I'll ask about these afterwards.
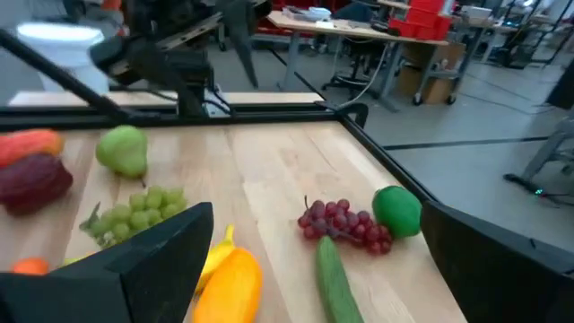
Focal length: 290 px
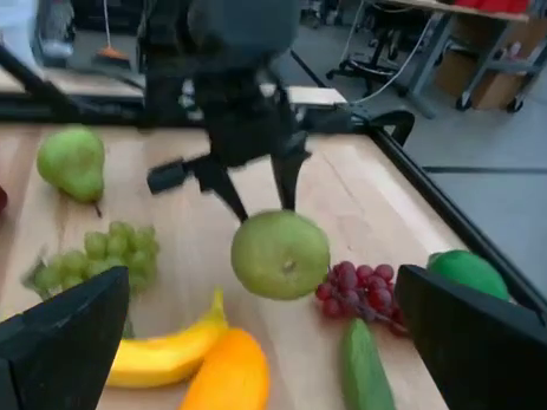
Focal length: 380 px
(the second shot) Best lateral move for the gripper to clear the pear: right.
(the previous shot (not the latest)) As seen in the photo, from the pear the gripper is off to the right.
